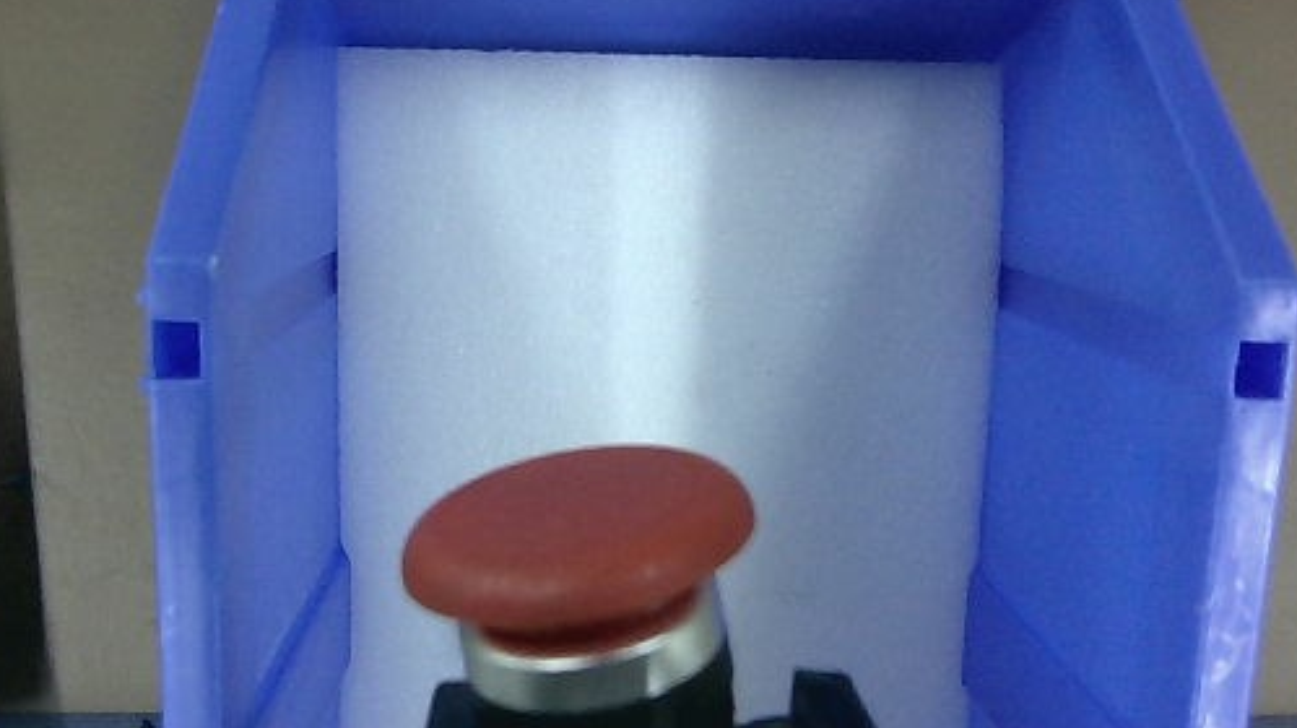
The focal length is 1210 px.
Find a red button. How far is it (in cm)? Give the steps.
Pixel: (588, 547)
Endpoints: (404, 579), (753, 521)
Size in pixels = √((753 − 404)² + (579 − 521)²) = 354 px
Physical size ≈ 4.3 cm
Distance = focal length × physical size ÷ size in pixels = 1210 × 4.3 ÷ 354 = 14.7 cm
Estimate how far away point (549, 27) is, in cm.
30.2
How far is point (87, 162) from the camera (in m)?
0.35
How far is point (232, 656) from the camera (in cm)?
23.1
